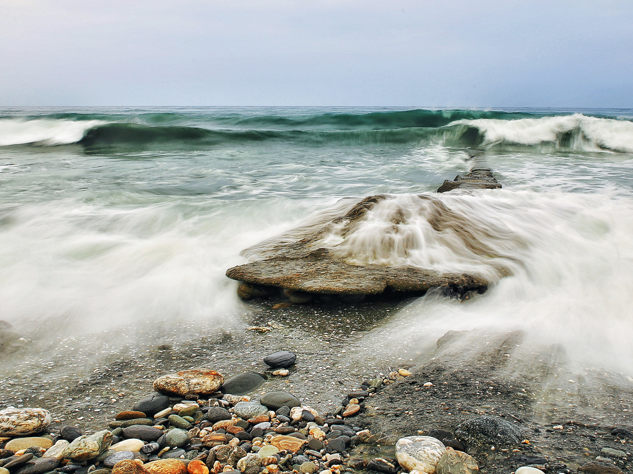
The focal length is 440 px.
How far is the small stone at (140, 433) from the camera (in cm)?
157.8
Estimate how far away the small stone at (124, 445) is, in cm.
150.2
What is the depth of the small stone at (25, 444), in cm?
152.5
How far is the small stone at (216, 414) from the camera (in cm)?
168.9
